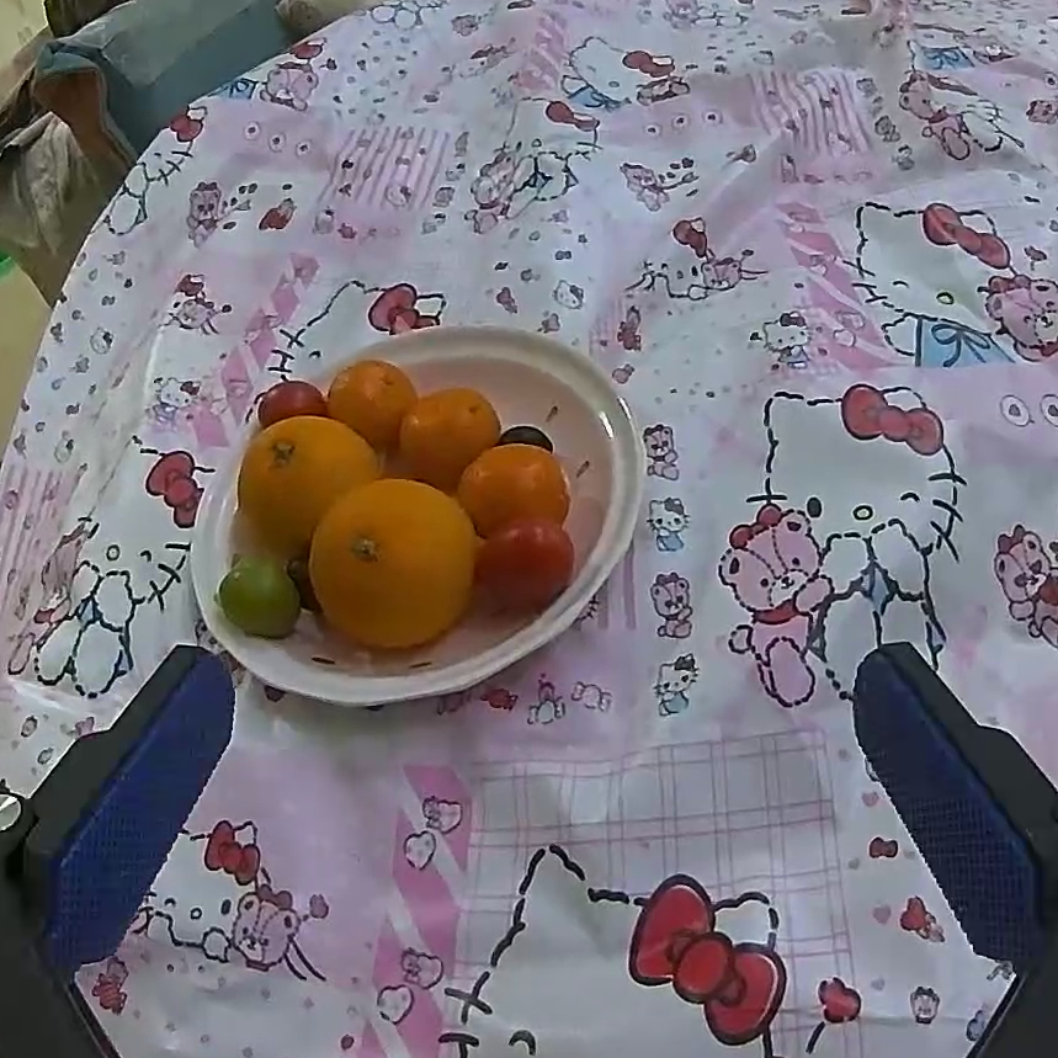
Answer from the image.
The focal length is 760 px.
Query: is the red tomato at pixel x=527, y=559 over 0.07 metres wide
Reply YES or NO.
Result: NO
